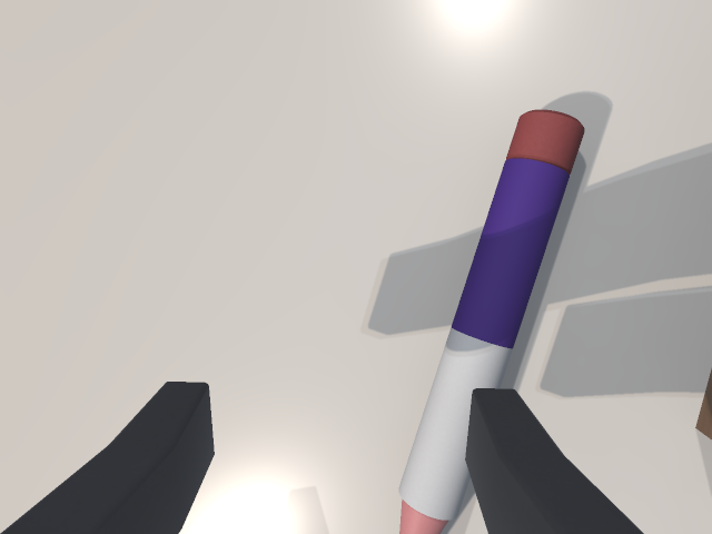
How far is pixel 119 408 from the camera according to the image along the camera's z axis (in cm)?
16.8

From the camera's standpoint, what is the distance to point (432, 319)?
0.437ft

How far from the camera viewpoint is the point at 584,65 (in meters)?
0.12

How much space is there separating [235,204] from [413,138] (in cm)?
6.2

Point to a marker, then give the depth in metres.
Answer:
(488, 313), 0.113 metres

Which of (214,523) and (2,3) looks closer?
(214,523)

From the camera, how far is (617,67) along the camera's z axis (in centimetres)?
12.2

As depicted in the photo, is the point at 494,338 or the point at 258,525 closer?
the point at 494,338

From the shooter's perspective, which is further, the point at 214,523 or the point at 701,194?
the point at 214,523

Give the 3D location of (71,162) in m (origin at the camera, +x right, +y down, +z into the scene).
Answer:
(-0.110, -0.040, 0.185)

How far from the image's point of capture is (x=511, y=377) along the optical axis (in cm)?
12.5

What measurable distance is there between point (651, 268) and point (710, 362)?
0.03 m

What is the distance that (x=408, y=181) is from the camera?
138 mm

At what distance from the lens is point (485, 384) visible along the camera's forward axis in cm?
11.3

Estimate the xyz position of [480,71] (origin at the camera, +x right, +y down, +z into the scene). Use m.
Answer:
(0.035, -0.055, 0.134)

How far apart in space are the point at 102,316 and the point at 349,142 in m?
0.11

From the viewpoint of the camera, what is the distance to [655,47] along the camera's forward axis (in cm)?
11.9

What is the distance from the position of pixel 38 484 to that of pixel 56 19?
18.3cm
